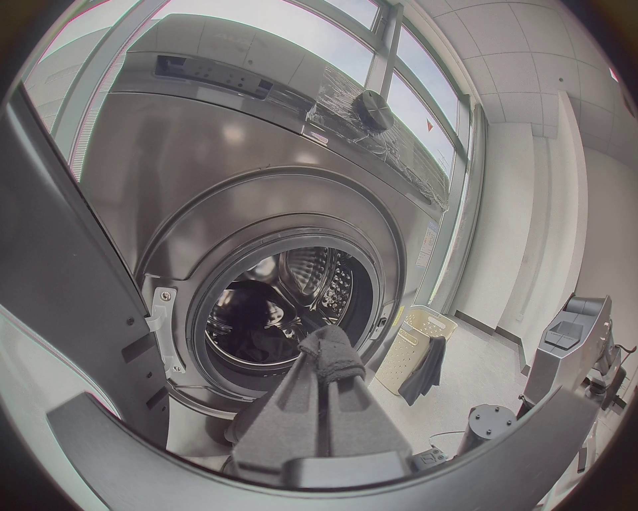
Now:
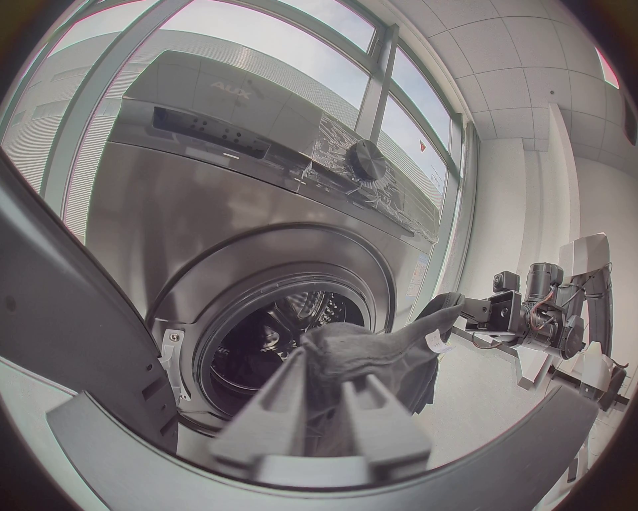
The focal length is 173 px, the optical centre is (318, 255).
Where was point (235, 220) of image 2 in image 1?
[235, 160]
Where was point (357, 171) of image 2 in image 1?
[364, 118]
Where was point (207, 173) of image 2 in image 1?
[207, 112]
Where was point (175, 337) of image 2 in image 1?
[167, 296]
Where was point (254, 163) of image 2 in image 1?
[256, 102]
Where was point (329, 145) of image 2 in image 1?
[334, 92]
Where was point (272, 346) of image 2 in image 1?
[276, 323]
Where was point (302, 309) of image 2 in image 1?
[306, 285]
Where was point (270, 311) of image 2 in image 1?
[274, 286]
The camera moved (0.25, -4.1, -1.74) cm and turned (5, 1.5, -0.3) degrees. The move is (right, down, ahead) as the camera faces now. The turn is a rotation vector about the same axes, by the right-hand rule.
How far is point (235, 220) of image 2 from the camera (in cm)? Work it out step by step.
Match in image 1: (235, 160)
Lens distortion: too large to triangulate
Estimated depth ≈ 15.9 cm
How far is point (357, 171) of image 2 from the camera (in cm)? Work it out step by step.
Match in image 1: (364, 118)
Lens distortion: too large to triangulate
Estimated depth ≈ 20.6 cm
